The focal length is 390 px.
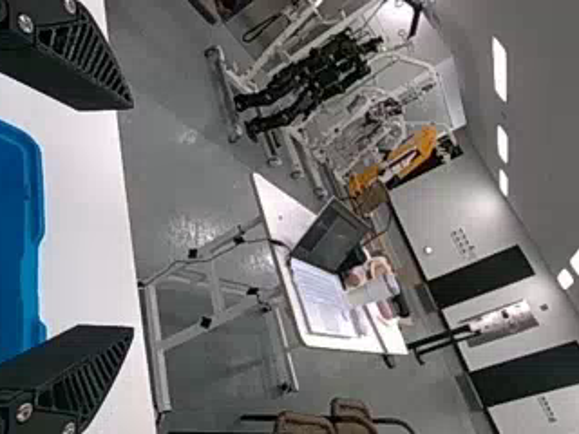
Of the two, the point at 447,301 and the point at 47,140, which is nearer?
the point at 47,140

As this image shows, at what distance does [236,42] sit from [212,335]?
393.0cm

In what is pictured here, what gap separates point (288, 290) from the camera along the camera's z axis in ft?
3.673

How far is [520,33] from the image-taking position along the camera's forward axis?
416.4cm

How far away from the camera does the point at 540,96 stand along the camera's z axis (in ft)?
14.759

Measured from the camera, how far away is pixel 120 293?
50.8cm

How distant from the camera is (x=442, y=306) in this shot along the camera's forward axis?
7.950m

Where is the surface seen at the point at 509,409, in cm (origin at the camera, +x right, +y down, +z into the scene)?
(433.7, 381.7, 788.4)

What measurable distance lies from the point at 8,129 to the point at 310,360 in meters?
2.589

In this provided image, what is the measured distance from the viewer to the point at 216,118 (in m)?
3.201

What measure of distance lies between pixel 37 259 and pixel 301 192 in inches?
154.22

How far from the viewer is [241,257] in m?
2.552

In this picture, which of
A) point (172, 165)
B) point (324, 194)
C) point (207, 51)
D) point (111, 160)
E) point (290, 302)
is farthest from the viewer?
point (324, 194)

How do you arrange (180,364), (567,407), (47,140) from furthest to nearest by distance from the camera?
1. (567,407)
2. (180,364)
3. (47,140)

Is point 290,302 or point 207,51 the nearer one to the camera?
point 290,302

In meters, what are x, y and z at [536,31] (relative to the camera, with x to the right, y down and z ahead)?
(2.370, -1.787, 3.827)

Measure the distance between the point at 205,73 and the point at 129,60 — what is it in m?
1.113

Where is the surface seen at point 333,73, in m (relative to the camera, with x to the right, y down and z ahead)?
(0.362, -1.191, 3.254)

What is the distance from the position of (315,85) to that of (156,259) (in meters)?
2.189

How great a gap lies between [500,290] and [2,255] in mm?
8548

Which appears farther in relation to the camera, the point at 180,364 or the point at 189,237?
the point at 189,237

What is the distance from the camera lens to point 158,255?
1.816 meters

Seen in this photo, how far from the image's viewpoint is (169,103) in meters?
2.605
